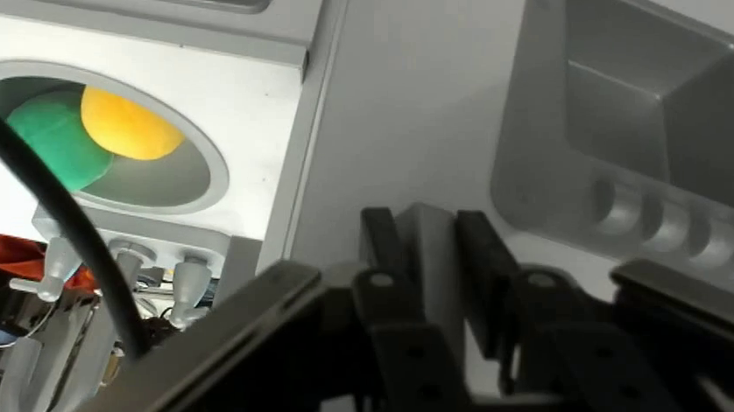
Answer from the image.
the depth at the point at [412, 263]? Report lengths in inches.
Roughly 5.8 inches.

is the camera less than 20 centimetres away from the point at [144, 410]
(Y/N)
Y

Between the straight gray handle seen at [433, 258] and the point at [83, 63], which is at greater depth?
the point at [83, 63]

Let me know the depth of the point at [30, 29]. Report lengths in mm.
Approximately 287 millimetres.

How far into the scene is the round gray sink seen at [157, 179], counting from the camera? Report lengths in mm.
Looks like 430 millimetres.

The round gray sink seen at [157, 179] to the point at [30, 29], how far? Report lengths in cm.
It's about 15.7 centimetres.

